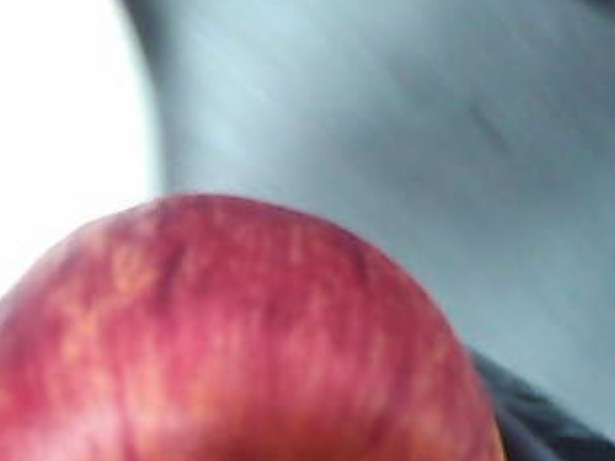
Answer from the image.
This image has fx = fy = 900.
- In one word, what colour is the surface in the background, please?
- Grey
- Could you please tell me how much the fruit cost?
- I'm sorry, but the price can't be told from this photo.
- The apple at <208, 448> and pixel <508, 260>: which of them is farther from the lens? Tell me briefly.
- Pixel <508, 260> is more distant.
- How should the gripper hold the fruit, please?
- Gently, to avoid bruising it.
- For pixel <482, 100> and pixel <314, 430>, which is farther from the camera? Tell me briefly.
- My answer is pixel <482, 100>.
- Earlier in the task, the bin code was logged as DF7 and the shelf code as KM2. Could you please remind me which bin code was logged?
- The bin code was DF7.
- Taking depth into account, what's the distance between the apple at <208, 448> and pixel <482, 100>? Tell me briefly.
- Just about 18.6 cm.
